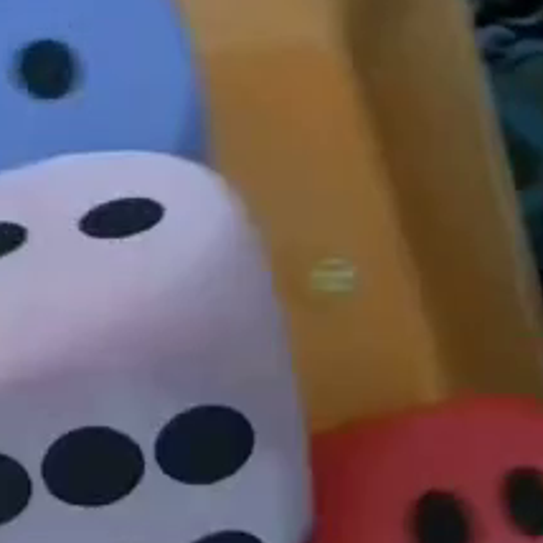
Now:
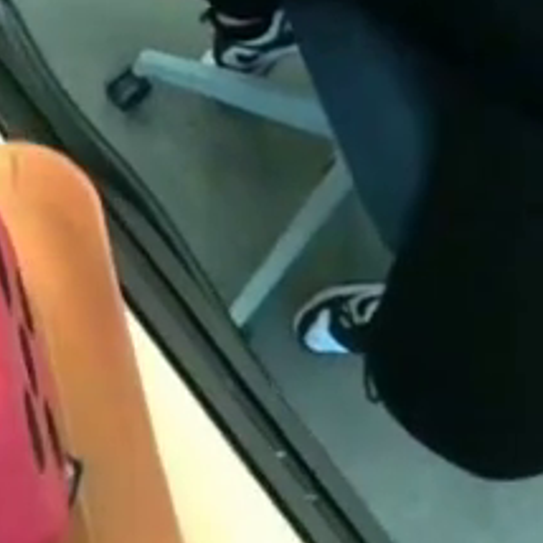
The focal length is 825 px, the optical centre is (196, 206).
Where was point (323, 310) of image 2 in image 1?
hidden
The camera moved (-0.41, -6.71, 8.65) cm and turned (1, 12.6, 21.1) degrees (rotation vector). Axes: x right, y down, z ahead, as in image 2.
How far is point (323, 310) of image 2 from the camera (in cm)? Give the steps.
In image 1: hidden, so can't triangulate
Depth by eye ≈ 111.6 cm
